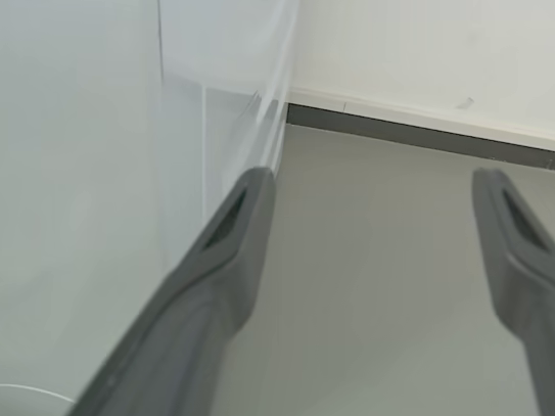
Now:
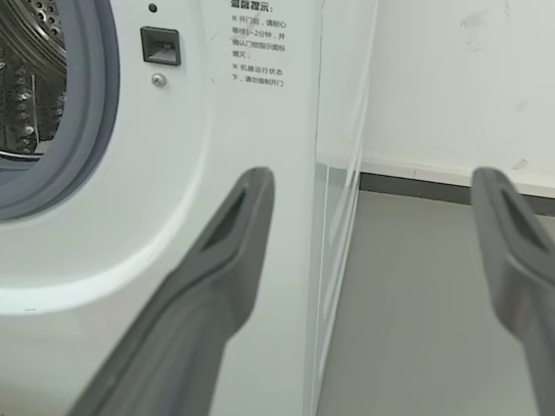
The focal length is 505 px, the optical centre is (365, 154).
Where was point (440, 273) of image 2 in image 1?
[370, 218]
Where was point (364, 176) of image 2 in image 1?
[291, 107]
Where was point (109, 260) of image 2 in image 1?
out of view
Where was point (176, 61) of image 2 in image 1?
out of view
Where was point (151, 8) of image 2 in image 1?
out of view
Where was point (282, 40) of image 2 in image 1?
out of view
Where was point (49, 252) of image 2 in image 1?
out of view
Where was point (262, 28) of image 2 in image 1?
out of view
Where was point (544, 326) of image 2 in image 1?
on the gripper
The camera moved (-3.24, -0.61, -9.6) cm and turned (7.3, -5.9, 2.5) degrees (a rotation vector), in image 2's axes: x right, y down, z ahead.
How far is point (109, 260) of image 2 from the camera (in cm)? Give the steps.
Same point in image 1: out of view, so can't triangulate
Depth ~ 40.0 cm
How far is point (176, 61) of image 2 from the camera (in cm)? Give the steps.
Same point in image 1: out of view, so can't triangulate
Depth ~ 30.6 cm
